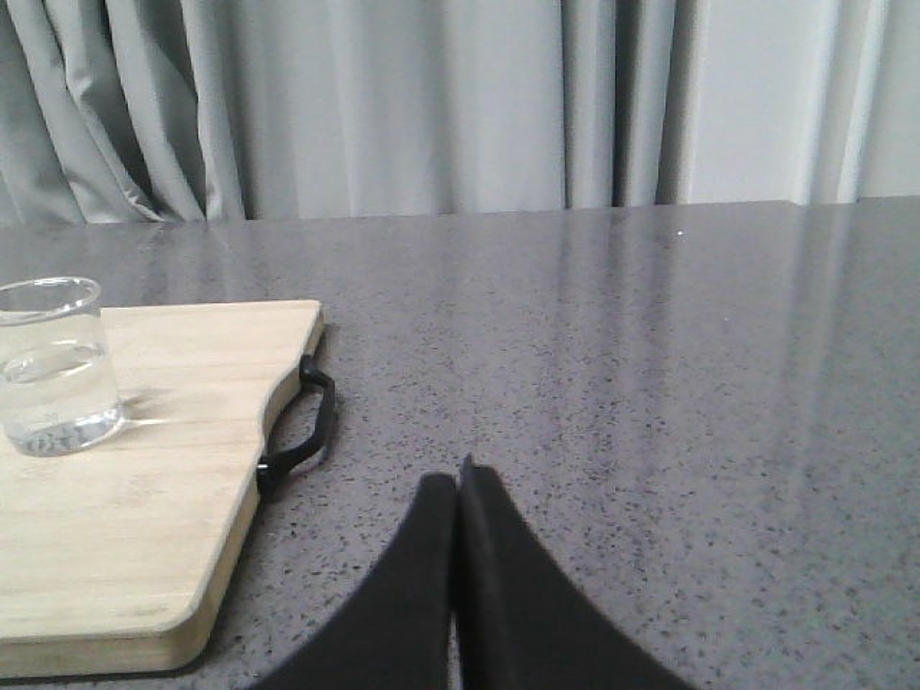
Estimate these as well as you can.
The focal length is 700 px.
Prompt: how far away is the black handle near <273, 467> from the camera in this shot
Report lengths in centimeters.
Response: 28.4 centimetres

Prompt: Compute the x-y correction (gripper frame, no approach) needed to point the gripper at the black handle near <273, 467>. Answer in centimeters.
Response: 7.5 centimetres to the left, 8.1 centimetres down

